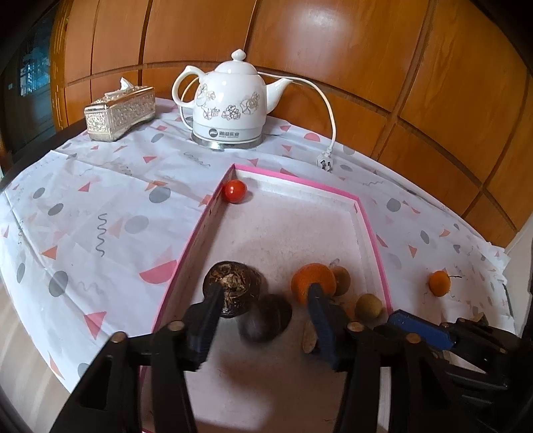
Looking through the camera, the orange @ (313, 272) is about 16.0 cm away.
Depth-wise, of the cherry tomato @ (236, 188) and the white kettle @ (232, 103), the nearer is the cherry tomato.
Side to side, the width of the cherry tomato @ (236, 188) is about 2.7 cm.
